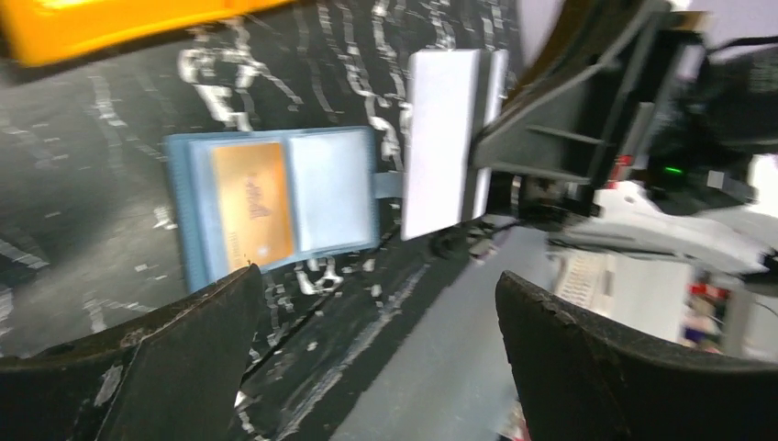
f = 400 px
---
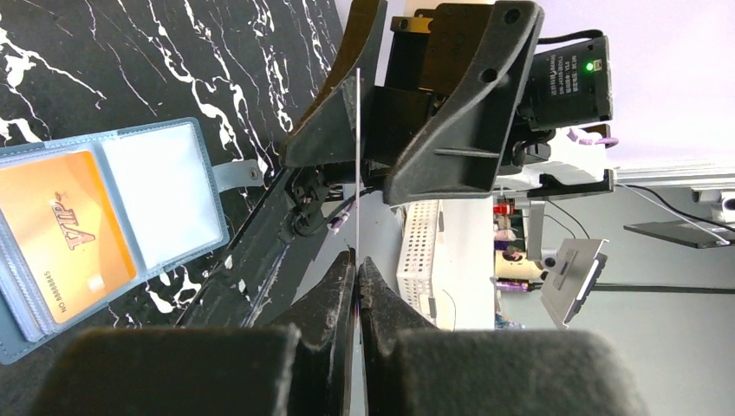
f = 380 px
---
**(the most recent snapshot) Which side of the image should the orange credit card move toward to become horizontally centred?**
right

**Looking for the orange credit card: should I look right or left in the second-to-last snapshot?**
left

